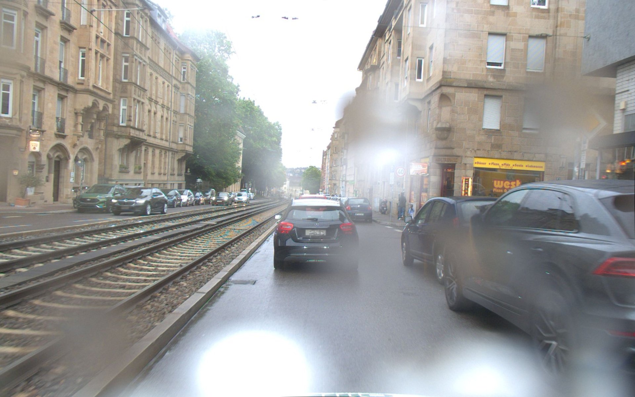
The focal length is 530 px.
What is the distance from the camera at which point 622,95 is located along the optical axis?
1248 cm

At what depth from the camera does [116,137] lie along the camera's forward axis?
44020 mm

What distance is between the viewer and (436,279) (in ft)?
32.2

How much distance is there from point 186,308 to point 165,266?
16.8 ft

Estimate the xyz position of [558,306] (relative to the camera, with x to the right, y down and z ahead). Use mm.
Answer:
(2007, 904, 4541)

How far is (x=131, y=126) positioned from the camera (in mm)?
44678

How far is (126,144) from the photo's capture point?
4477cm

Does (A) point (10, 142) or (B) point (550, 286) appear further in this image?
(A) point (10, 142)

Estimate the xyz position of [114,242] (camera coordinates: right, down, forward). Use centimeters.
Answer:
(-567, 123, 1458)

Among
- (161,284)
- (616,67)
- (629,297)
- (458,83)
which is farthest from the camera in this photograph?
(458,83)

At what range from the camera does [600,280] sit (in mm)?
3907

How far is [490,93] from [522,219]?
82.2 ft

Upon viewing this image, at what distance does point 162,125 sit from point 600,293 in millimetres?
58495

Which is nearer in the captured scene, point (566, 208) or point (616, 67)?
point (566, 208)

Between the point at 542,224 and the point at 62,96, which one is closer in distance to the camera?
the point at 542,224

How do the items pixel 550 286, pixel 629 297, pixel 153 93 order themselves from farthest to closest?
pixel 153 93 → pixel 550 286 → pixel 629 297

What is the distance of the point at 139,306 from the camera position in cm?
699

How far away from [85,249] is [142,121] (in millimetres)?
37670

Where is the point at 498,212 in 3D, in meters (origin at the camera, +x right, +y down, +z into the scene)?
(2.14, 0.20, 6.48)

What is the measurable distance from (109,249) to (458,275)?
8219 millimetres

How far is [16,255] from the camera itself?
37.8 ft

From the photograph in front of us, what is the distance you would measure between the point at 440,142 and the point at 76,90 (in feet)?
79.1

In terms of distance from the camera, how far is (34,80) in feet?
101
